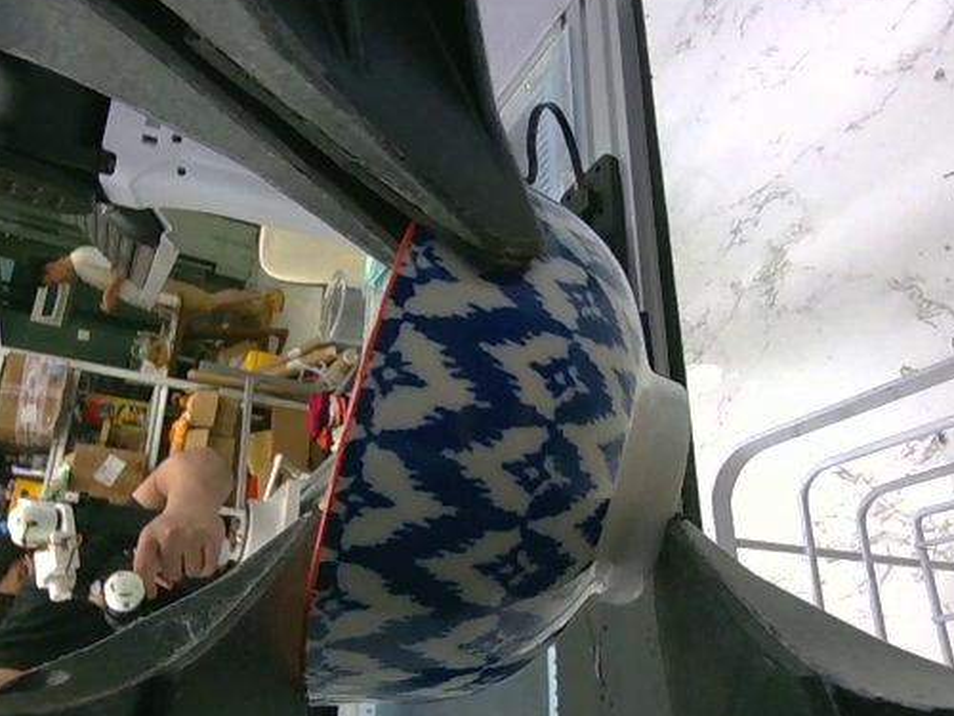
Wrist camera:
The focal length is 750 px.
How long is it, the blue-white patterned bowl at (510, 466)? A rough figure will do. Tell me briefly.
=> Roughly 89 mm.
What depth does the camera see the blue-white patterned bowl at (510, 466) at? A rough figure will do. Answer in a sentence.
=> The depth is 111 mm.
